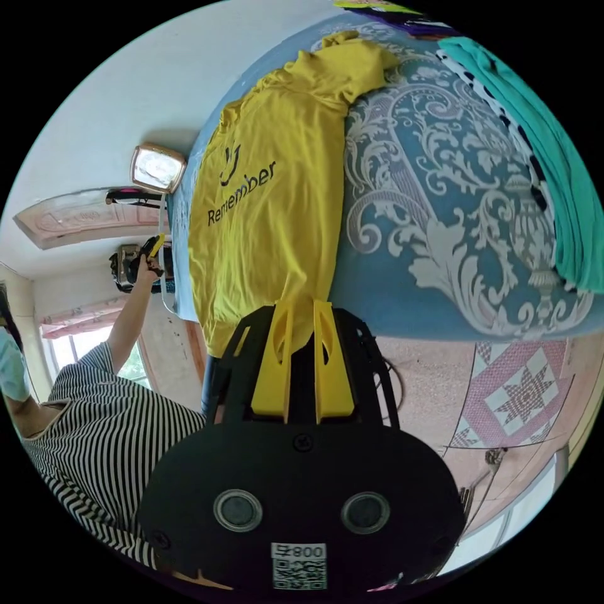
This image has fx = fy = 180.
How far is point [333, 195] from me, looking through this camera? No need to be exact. 209 millimetres
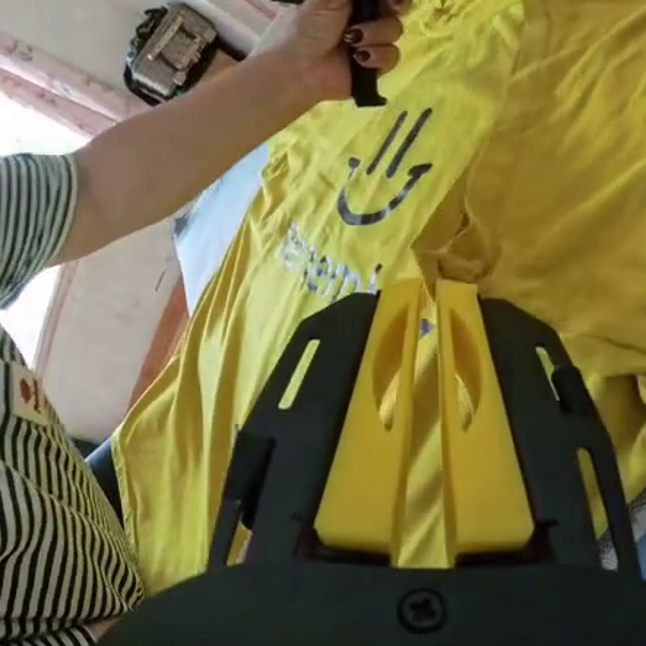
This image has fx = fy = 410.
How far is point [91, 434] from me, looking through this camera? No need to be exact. 3899 millimetres
